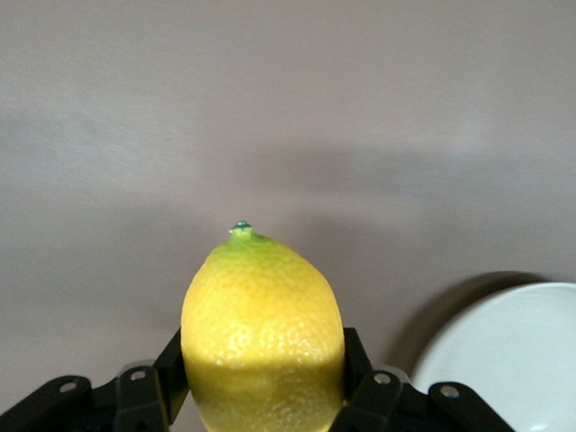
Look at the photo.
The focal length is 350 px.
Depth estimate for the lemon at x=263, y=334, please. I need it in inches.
Approx. 4.3 inches.
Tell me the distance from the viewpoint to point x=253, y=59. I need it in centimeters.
Approx. 21.9 centimeters.
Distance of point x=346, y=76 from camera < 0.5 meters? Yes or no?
Yes.
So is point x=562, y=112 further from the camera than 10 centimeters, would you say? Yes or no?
Yes.
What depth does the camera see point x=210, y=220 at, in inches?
Approx. 9.2 inches.
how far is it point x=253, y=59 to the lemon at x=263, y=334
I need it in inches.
Approx. 6.9 inches.
